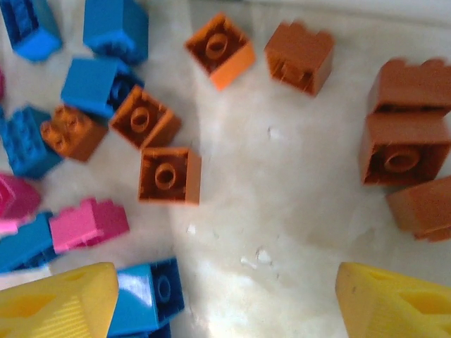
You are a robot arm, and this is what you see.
Trimming the image upward from its lower edge, which of the binned orange brick at [143, 121] or the pink lego at [87, 225] is the first to be trimmed off?
the pink lego
Which side of centre would the pink lego at [87, 225] appear on in a copy of this photo wrongly mirrored left-to-right twice, left or right?
left
